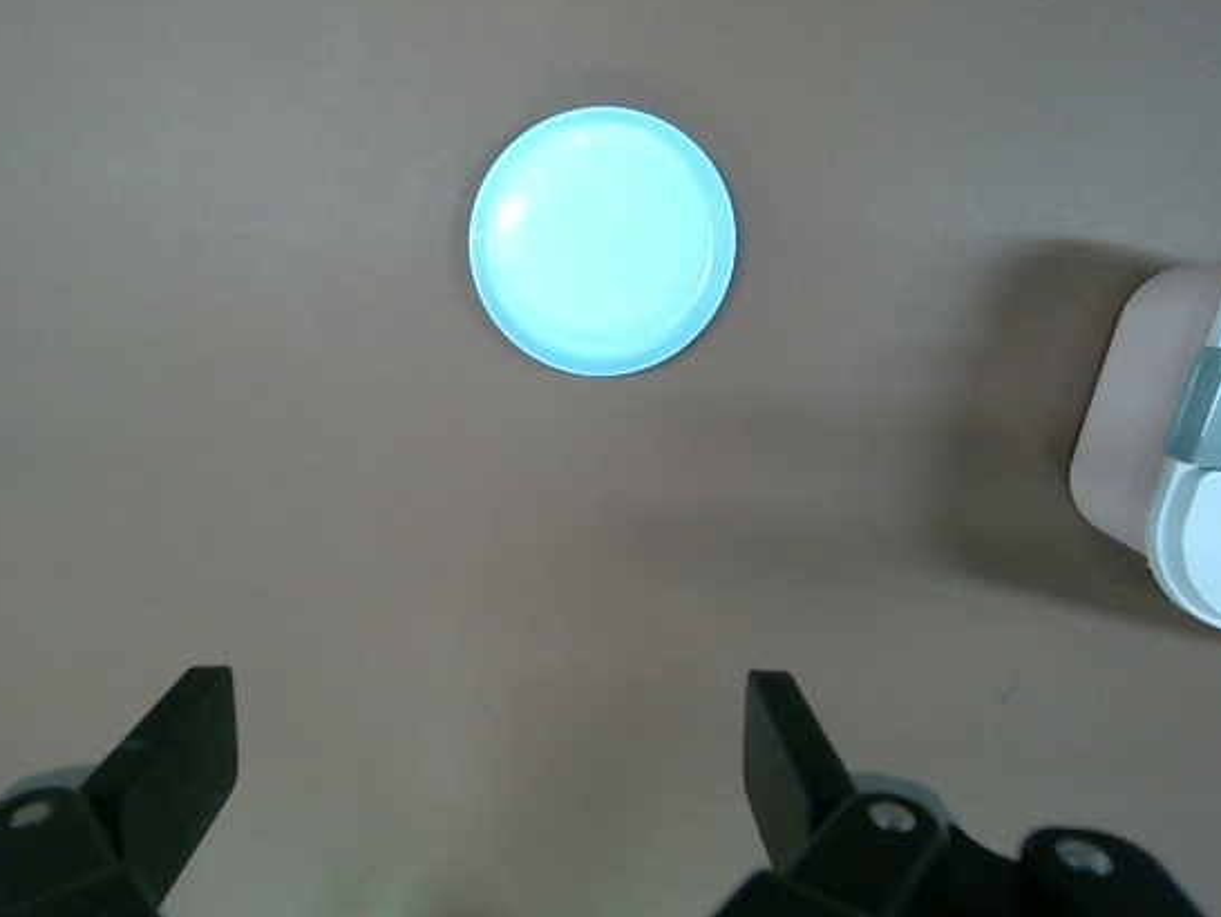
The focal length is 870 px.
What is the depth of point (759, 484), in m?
0.64
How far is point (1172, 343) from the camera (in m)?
0.53
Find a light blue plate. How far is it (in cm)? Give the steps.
Location: (604, 220)
Edge pixels: (602, 108), (602, 374)
Apparent size = 374 - 108 = 266 px
True size ≈ 18.5 cm
Depth = focal length * true size / apparent size = 870 * 18.5 / 266 = 60.5 cm
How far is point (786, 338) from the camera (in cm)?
62.8
